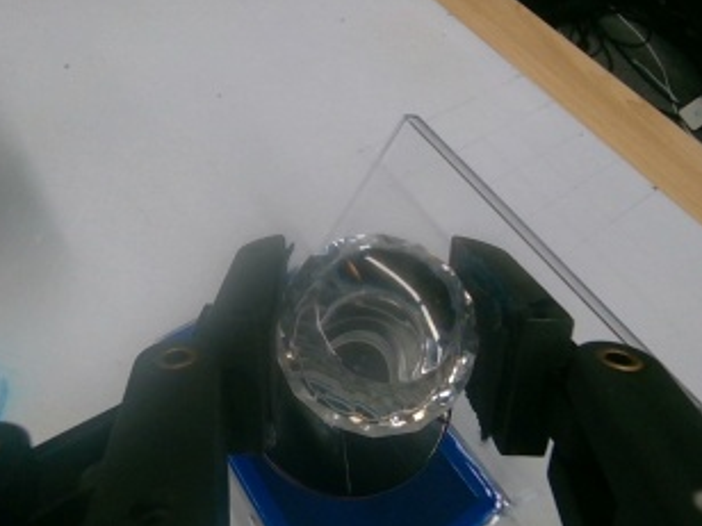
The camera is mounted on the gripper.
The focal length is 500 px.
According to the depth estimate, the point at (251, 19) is 351 mm from the camera.
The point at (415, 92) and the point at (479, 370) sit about 287 mm from each other.
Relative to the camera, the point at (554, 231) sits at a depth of 297 mm.
